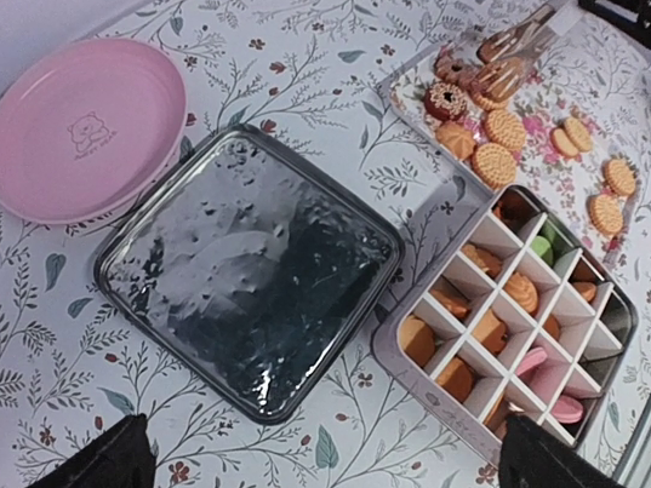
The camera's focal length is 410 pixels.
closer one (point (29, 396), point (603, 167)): point (29, 396)
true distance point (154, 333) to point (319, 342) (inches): 5
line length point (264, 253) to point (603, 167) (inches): 16
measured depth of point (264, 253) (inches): 12
